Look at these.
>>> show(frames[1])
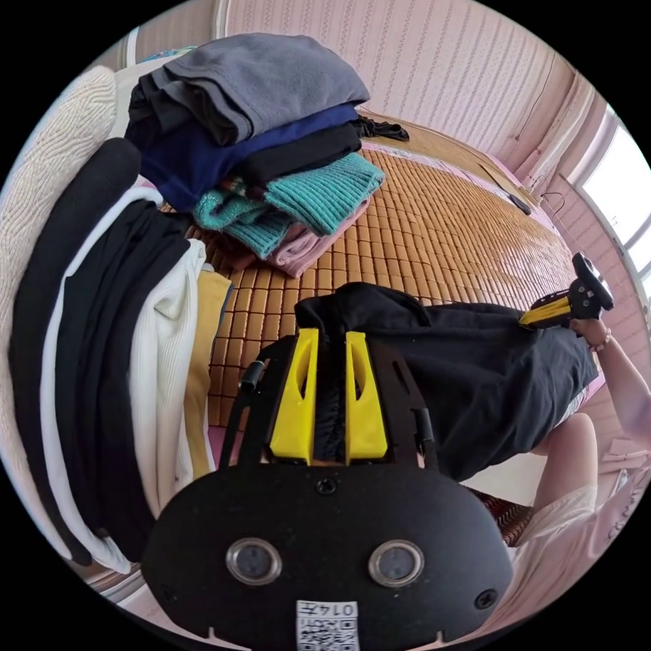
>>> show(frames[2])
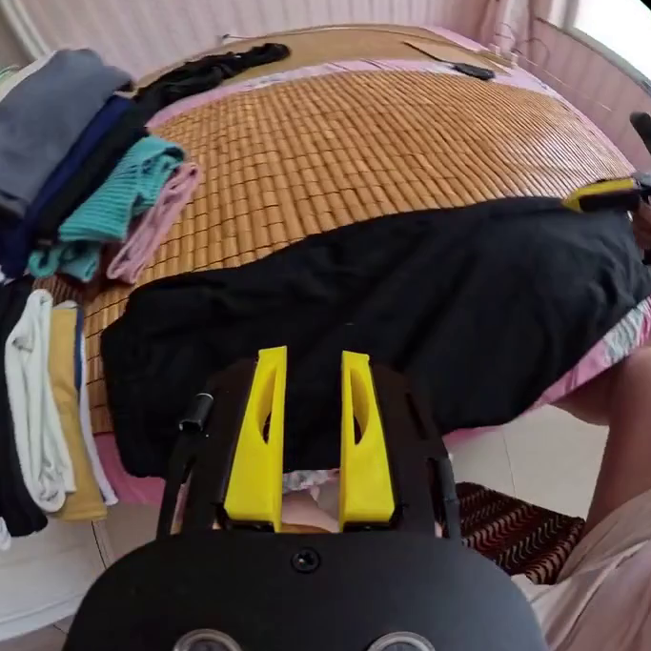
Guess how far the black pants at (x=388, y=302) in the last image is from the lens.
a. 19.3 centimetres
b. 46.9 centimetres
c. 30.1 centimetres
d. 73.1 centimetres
c. 30.1 centimetres

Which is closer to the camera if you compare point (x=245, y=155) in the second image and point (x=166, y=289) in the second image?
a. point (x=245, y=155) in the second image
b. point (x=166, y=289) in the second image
b. point (x=166, y=289) in the second image

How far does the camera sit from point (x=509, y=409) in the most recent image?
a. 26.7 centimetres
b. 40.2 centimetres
a. 26.7 centimetres

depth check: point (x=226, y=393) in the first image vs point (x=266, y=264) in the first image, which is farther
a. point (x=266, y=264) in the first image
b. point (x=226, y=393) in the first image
a. point (x=266, y=264) in the first image

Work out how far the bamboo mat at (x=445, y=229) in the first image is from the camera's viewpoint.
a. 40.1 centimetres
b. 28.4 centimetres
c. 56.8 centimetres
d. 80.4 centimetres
a. 40.1 centimetres

